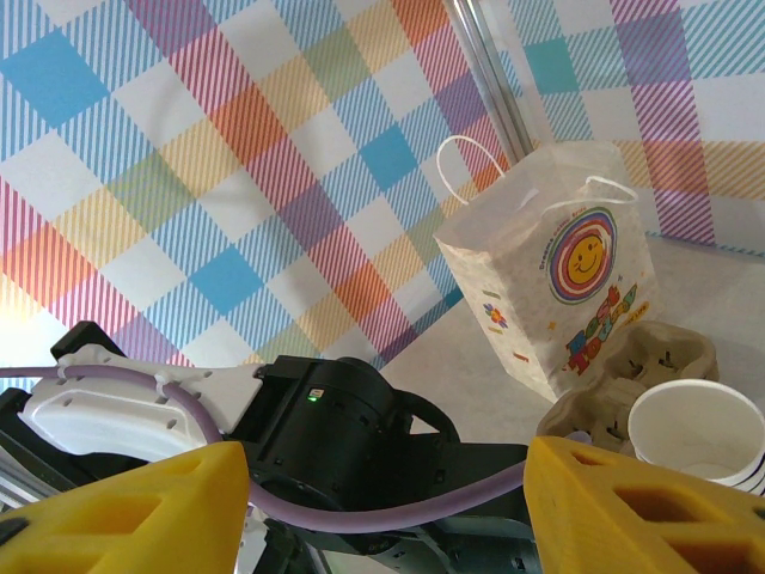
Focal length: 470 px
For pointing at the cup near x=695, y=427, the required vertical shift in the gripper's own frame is down.
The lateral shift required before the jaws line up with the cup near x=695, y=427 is 23.9 centimeters to the right.
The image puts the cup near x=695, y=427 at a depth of 35.4 centimeters.
